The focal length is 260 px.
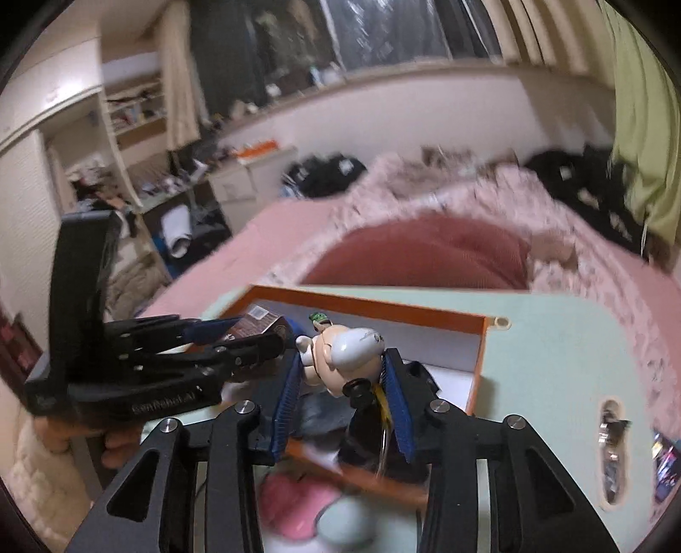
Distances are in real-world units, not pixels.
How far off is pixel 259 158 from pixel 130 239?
43.37 inches

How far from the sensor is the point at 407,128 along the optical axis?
3.464ft

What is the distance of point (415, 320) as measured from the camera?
0.654 feet

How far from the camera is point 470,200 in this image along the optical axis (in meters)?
0.48

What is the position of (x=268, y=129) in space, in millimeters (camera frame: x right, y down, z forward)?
(-457, -1017, 1406)

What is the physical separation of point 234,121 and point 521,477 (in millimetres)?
2049

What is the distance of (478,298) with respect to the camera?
27.0cm

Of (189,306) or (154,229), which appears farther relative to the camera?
(154,229)

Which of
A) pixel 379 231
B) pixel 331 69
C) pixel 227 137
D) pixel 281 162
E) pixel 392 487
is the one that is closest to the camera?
pixel 392 487

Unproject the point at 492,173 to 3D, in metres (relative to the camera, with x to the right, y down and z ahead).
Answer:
(0.593, -0.450, 0.829)

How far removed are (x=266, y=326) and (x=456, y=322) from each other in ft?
0.44

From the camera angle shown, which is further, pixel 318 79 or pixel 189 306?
pixel 318 79

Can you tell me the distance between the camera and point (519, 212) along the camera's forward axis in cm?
48.0

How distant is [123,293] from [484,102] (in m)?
2.40

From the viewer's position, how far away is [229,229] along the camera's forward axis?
154.6cm

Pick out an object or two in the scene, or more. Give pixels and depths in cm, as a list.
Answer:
- figurine keychain (345,355): 10.5 cm
- bench (553,340): 19.1 cm

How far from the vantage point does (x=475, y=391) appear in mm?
125

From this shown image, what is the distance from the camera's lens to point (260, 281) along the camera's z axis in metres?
0.67
